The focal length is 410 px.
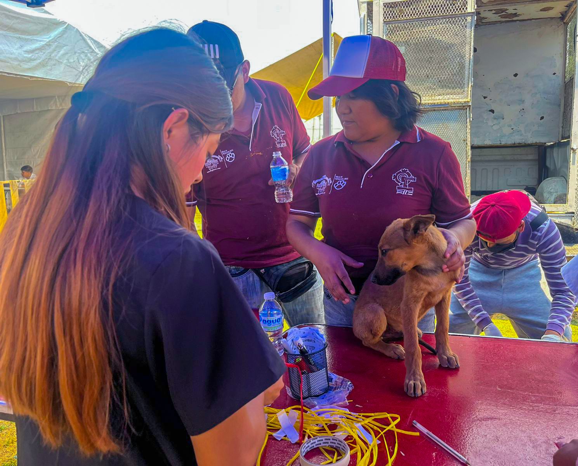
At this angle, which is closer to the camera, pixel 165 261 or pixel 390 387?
pixel 165 261

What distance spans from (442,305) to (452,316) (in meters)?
1.79

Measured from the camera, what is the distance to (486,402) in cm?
158

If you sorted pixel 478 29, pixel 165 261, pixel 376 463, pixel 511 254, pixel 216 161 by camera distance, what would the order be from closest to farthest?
pixel 165 261, pixel 376 463, pixel 216 161, pixel 511 254, pixel 478 29

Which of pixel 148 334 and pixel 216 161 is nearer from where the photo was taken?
pixel 148 334

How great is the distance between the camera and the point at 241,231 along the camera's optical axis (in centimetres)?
271

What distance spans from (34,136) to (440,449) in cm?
960

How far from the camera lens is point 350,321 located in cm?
248

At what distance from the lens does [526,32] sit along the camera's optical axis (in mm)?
8398

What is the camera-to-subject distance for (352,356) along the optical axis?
2033 mm

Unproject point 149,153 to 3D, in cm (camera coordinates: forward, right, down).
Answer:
(82, -27, -16)

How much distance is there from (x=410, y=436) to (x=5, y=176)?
10778mm

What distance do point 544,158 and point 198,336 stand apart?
10.4m

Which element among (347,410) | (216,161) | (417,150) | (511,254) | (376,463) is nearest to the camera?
(376,463)

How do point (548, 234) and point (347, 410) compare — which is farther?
point (548, 234)

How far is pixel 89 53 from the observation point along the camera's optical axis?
1.46 metres

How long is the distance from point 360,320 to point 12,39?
275 inches

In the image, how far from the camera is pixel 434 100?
6305 millimetres

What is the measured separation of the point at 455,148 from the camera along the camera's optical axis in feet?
21.0

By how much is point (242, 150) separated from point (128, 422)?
6.77ft

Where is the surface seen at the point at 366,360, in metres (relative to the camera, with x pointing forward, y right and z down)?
(1.99, 0.37, 0.61)

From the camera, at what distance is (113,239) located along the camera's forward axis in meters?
0.74

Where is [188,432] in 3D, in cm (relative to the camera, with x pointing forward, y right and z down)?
(77, -19, 37)
